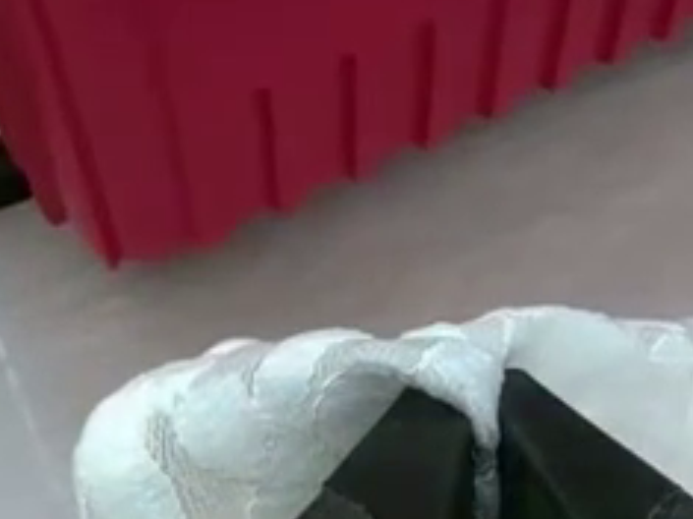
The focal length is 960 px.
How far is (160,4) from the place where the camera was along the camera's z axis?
252mm

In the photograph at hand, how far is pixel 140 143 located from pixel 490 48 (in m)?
0.13

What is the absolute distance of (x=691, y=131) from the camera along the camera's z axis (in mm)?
415

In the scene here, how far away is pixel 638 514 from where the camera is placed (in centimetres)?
6.9

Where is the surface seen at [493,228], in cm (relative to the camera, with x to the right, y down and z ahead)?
(5.9, -1.2, 38.0)

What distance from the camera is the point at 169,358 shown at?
34.3cm

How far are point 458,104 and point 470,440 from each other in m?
0.28

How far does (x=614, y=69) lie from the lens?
44.1 cm

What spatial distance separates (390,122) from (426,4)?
51 mm

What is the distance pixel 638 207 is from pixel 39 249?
0.785ft

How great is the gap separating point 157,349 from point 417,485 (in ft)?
0.92

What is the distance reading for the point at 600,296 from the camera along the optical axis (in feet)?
1.17

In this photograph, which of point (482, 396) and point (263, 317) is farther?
point (263, 317)

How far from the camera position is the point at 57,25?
0.24 meters

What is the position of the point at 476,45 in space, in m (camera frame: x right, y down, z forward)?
(0.046, -0.076, 0.336)

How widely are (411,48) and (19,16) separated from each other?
131 mm

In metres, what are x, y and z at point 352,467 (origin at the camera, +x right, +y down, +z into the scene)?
(0.001, 0.017, 0.080)

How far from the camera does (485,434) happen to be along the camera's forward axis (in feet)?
0.29

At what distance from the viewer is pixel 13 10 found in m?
0.23
